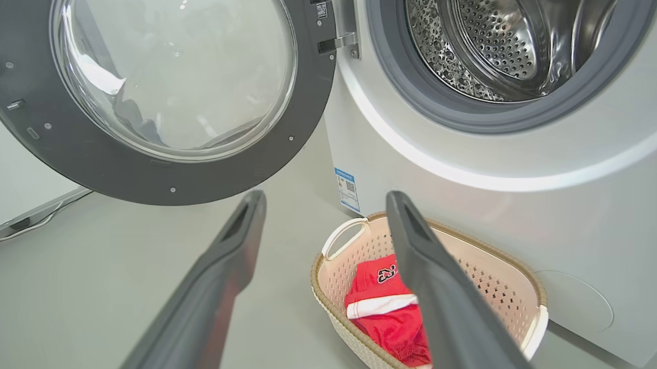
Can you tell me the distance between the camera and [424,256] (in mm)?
87

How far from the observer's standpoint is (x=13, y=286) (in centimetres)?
77.8

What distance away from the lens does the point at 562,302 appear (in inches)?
18.19

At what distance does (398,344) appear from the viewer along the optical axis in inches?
17.03

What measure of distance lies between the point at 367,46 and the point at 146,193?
0.415 metres

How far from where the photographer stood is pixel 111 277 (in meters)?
0.758

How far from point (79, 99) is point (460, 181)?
1.745 ft

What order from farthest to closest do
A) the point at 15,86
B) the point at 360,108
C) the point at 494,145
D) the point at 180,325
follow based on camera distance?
the point at 360,108, the point at 494,145, the point at 15,86, the point at 180,325

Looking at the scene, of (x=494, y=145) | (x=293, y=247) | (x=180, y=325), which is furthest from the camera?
(x=293, y=247)

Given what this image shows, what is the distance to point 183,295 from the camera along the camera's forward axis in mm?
71

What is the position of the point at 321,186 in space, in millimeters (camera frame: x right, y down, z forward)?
(-29, 6, 1002)

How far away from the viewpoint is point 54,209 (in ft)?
3.603

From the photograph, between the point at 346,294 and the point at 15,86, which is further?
the point at 346,294

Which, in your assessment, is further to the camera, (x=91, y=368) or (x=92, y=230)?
(x=92, y=230)

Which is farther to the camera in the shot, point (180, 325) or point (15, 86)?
point (15, 86)

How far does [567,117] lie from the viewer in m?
0.363

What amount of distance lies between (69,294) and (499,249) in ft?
3.194

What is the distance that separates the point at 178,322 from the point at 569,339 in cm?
62.9

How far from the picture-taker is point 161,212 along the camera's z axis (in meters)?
1.000

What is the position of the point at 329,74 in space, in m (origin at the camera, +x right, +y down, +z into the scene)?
(-0.001, -0.189, 0.534)

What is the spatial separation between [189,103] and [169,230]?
2.045ft

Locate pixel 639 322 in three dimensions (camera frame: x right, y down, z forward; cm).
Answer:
(40.3, 17.8, 39.0)

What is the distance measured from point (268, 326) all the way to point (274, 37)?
506mm
